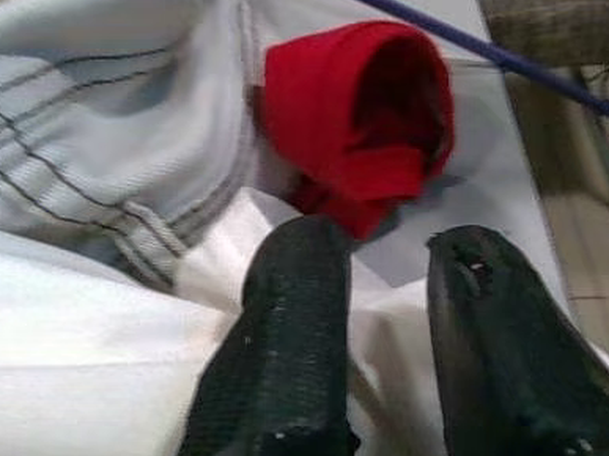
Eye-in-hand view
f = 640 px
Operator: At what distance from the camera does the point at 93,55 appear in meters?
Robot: 0.150 metres
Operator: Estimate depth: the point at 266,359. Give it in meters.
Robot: 0.066 metres
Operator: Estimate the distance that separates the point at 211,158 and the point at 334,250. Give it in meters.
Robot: 0.085 metres
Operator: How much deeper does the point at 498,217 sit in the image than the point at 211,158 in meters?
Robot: 0.040 metres
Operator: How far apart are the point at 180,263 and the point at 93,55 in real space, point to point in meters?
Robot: 0.052 metres
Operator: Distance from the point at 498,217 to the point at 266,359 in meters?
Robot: 0.154 metres
